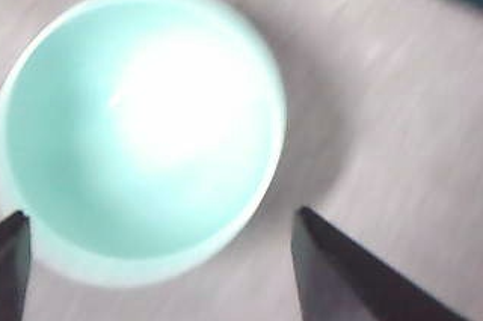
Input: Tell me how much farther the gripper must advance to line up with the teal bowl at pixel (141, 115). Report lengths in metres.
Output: 0.198
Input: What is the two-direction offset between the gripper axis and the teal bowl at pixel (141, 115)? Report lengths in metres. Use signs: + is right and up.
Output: (-0.009, -0.070)
